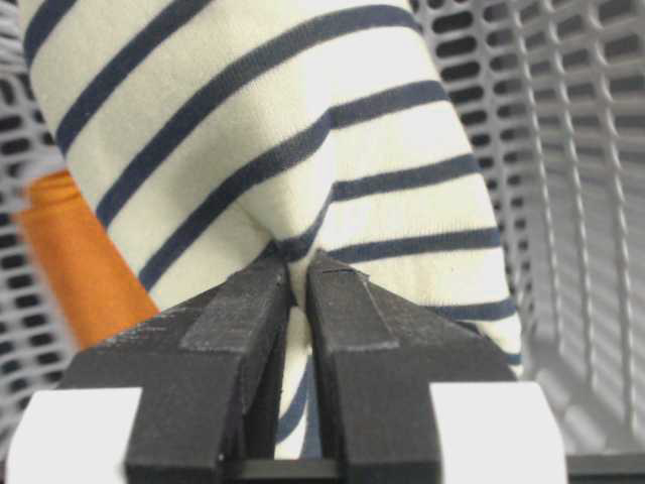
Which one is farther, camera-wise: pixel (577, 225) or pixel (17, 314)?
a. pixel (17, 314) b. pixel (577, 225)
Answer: a. pixel (17, 314)
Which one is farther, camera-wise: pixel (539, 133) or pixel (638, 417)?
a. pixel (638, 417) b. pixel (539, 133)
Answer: b. pixel (539, 133)
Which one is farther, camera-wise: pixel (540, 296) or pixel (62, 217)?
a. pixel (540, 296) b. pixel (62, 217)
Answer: a. pixel (540, 296)
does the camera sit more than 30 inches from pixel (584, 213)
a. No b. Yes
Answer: a. No
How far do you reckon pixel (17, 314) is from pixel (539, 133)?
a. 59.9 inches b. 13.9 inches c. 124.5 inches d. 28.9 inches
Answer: b. 13.9 inches
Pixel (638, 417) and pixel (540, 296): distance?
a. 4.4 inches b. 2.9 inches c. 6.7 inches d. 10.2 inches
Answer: a. 4.4 inches
